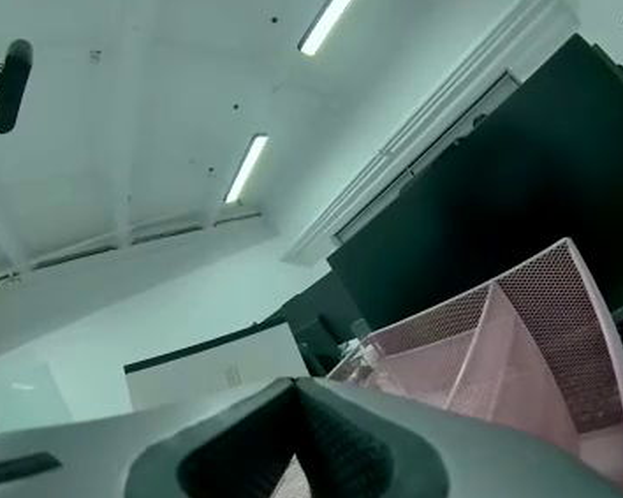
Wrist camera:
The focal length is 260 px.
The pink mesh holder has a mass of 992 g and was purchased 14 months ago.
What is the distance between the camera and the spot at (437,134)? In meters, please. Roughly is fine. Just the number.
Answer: 2.9
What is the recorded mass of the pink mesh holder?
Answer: 992 g
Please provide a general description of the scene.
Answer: The photo shows an indoor room viewed at a tilt, with a pale ceiling and walls. A pink mesh holder stands in front of a large dark panel on the right, and a white panel with a dark top edge is visible near the lower centre. Parts of the gripper appear along the bottom edge.
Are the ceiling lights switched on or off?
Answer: The ceiling lights are switched on.
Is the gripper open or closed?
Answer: The gripper appears to be closed, with its finger tips meeting.
